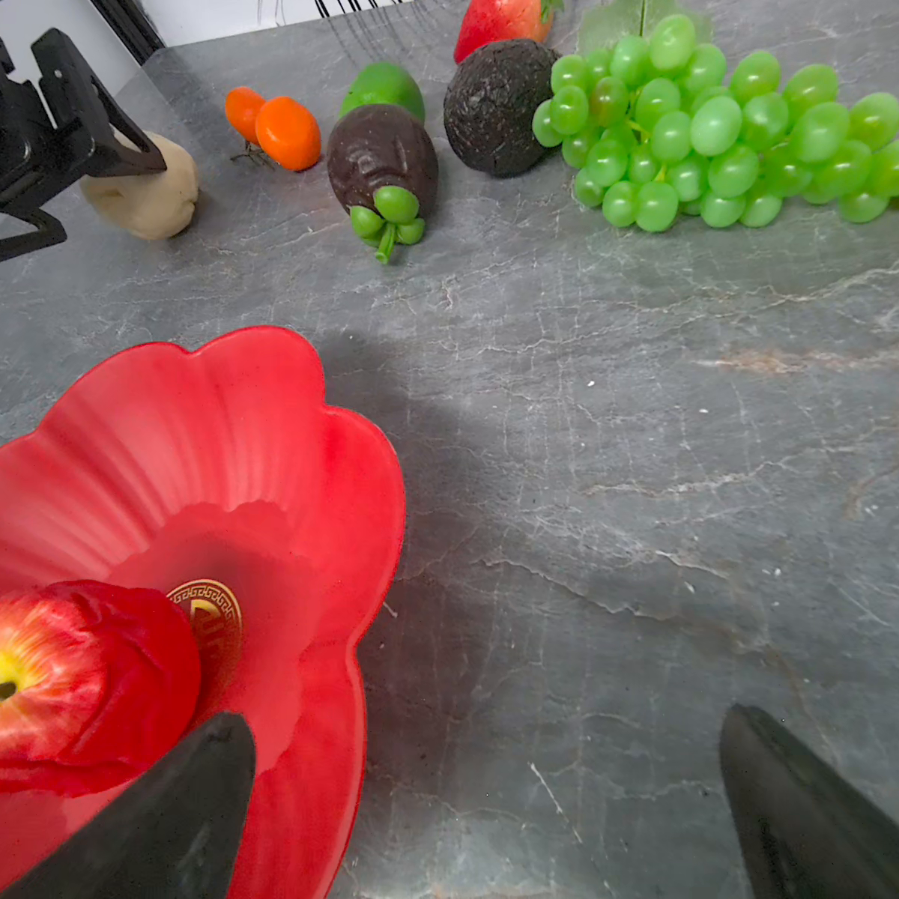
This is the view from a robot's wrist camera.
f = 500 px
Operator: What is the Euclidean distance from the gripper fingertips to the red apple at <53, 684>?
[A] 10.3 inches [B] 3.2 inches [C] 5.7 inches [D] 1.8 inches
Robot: C
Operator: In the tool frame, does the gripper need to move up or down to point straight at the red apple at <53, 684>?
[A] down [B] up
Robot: A
